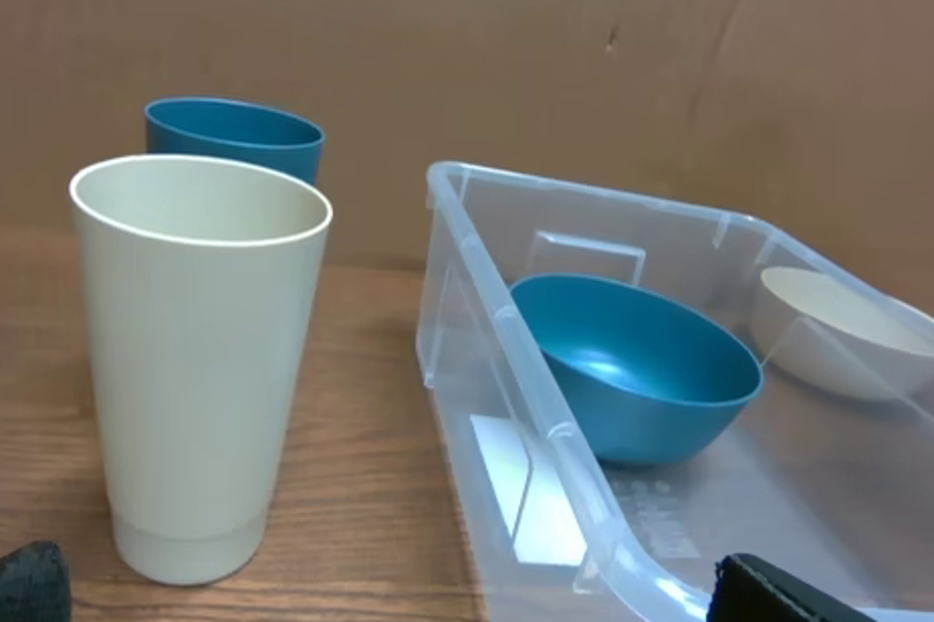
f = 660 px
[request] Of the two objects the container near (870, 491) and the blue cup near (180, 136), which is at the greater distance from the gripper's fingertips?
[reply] The container
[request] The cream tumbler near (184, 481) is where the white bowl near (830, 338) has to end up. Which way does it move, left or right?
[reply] Left
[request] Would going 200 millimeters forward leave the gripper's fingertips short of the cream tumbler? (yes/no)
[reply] No
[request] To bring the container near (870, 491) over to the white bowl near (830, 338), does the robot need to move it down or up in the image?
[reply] Up
